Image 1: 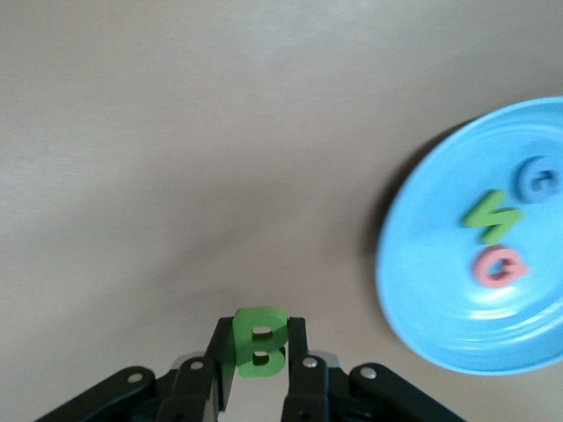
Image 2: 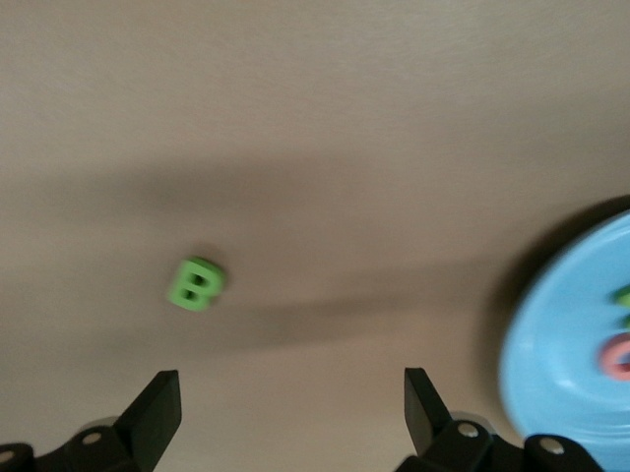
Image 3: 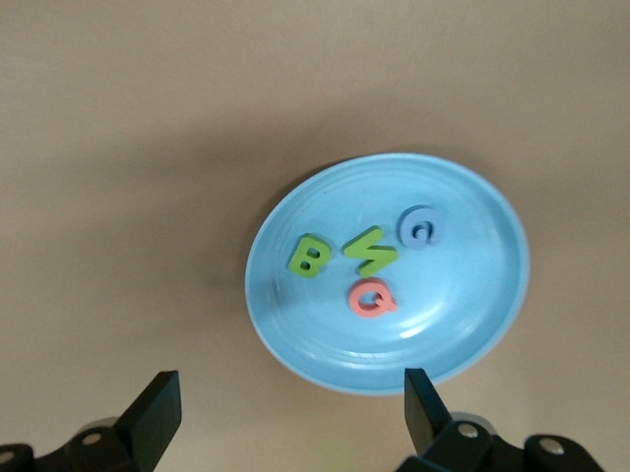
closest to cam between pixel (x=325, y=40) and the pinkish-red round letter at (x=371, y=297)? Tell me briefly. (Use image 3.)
Pixel (x=325, y=40) is closer to the camera.
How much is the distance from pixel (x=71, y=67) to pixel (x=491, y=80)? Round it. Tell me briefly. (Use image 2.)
Close to 9 inches.
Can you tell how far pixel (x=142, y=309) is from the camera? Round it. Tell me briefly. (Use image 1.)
That's 10 inches.
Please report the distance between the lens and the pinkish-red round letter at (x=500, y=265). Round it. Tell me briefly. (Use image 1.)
Looks like 10 inches.
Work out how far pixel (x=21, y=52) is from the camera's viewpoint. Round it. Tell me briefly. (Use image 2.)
I'd say 8 inches.
